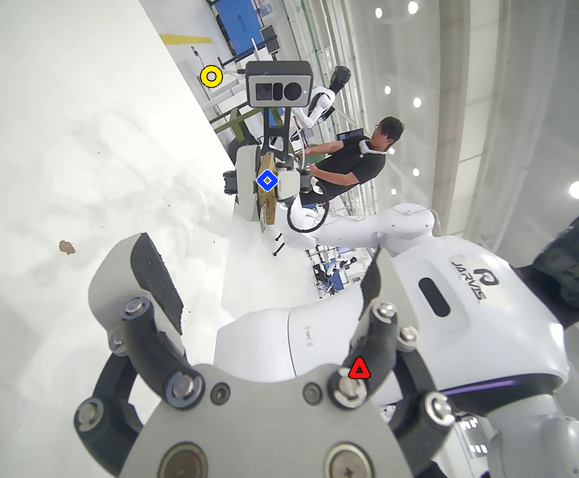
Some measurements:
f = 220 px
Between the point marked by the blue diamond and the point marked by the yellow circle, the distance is 3.79m.
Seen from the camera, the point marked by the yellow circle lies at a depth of 2.97m.
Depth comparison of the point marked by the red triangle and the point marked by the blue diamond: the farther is the point marked by the blue diamond.
